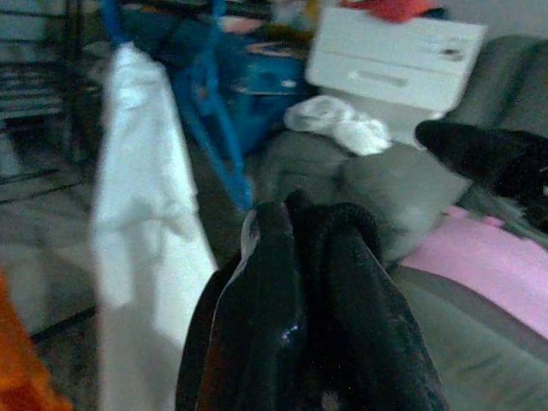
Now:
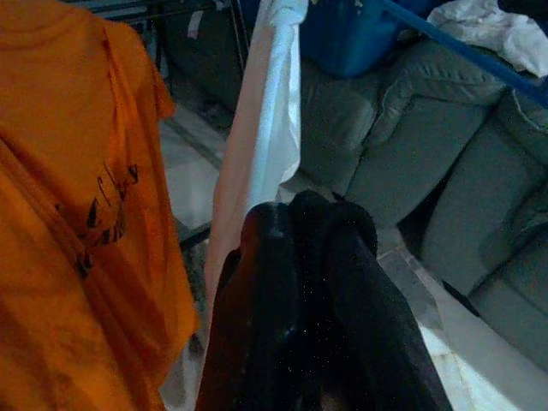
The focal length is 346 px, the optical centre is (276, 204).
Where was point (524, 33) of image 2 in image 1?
[348, 126]
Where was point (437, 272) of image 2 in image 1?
hidden
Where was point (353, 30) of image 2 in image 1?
[229, 122]
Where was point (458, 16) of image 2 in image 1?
[305, 114]
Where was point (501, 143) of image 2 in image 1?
hidden
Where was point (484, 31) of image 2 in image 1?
[322, 124]
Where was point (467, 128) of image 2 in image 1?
[322, 196]
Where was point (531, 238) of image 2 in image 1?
hidden
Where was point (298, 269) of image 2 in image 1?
on the gripper
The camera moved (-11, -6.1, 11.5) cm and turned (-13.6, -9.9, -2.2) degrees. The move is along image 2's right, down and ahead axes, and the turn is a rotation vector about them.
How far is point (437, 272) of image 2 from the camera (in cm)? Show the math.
In image 1: hidden, so can't triangulate
Depth ≈ 87.0 cm
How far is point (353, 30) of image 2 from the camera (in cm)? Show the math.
In image 1: (229, 122)
Lens distortion: small
Without the rotation = (229, 122) rotated by (13.6, 9.9, 2.2) degrees = (293, 28)
Shift in x = 293 − 353 = -60 px
Pixels from centre = 293 − 276 = 17 px
Depth = (focal length × move right − pixels from centre × move ahead) / shift = (346 × (-11) − 17 × 11.5) / (-60) = (-3806 − 195.5) / (-60) = -4001.5 / (-60) = 66.7 cm
